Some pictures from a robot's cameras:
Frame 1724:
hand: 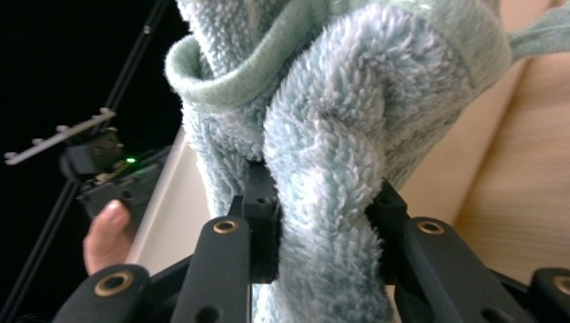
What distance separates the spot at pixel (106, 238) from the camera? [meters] 0.254
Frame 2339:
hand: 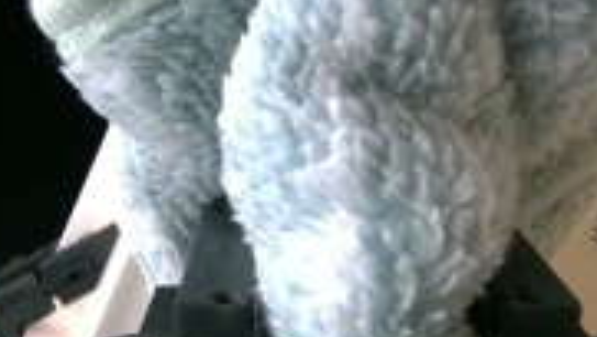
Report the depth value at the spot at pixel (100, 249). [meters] 0.331
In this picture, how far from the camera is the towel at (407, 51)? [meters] 0.069
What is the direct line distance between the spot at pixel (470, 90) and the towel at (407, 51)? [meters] 0.007
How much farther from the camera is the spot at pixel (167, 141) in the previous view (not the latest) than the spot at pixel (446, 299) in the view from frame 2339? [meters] 1.246
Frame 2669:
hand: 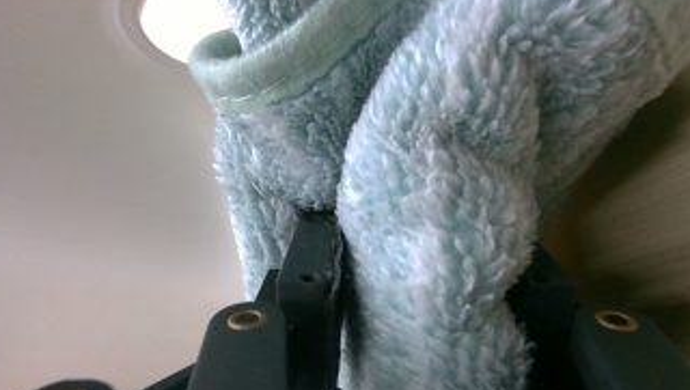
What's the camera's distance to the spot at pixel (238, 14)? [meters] 0.079
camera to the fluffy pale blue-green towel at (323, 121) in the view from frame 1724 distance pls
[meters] 0.067
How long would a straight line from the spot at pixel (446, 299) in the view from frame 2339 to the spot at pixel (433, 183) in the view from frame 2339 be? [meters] 0.011
